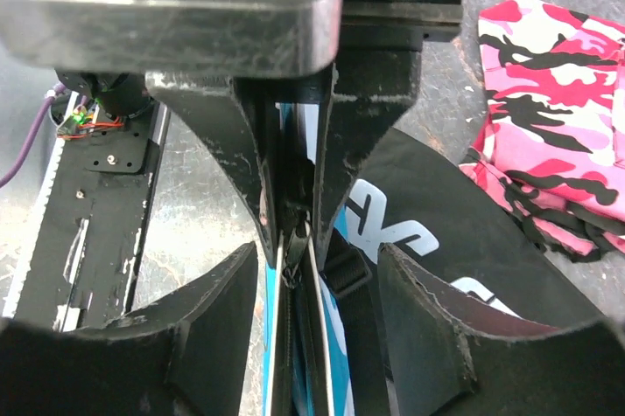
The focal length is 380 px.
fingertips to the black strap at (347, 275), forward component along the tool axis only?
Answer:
0.012 m
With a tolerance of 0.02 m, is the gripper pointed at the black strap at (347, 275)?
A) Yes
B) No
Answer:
B) No
